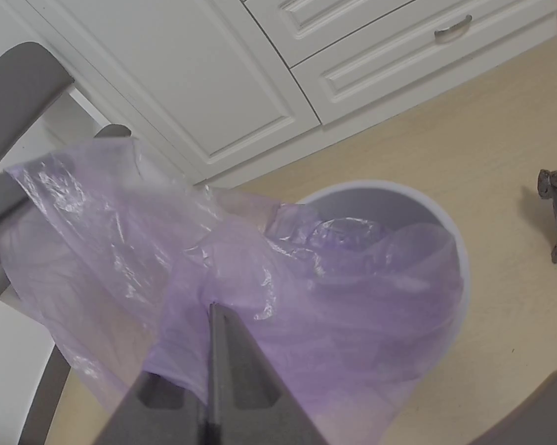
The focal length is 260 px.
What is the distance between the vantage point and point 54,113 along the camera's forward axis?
0.544 meters

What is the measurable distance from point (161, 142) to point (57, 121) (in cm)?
37.4

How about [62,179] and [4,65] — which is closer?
[62,179]

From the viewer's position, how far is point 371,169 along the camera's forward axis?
0.613 m

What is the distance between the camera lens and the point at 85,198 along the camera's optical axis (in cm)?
10.6

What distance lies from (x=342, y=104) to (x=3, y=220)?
683 millimetres

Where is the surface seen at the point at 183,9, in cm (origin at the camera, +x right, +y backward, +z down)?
(-17.5, -39.8, -44.8)

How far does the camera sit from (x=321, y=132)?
691mm

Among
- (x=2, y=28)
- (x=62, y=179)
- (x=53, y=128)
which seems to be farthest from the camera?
(x=53, y=128)

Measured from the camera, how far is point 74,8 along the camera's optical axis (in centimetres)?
33.3

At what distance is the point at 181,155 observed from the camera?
72.2 centimetres

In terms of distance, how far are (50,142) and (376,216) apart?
0.985 m

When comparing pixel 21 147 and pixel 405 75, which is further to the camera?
pixel 21 147

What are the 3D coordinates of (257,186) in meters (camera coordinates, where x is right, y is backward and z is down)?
(-0.065, -0.806, -0.113)

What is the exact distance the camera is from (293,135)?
2.259 feet

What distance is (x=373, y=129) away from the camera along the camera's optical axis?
678 mm

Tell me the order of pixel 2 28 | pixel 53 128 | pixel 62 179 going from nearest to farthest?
pixel 62 179
pixel 2 28
pixel 53 128

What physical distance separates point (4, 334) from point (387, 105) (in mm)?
1353

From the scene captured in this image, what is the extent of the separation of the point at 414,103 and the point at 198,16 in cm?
58.2

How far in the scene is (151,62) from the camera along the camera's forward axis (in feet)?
1.589

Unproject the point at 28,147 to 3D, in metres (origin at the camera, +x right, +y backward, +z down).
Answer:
(-0.913, -0.626, -0.253)

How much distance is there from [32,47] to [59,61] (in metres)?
0.087

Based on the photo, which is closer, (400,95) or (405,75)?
(405,75)
